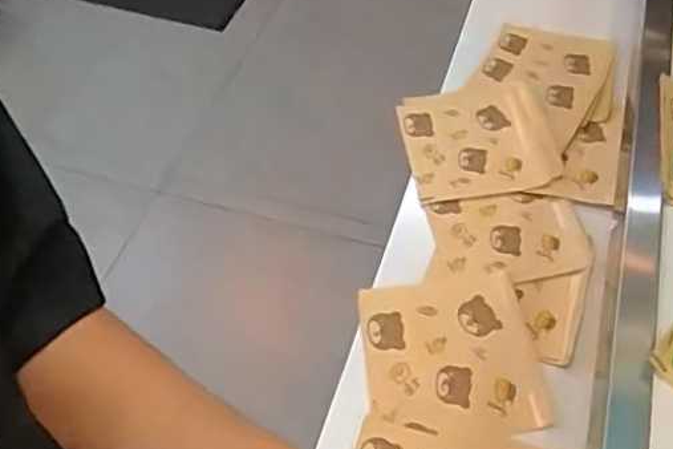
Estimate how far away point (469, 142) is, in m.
0.806
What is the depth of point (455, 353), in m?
0.639
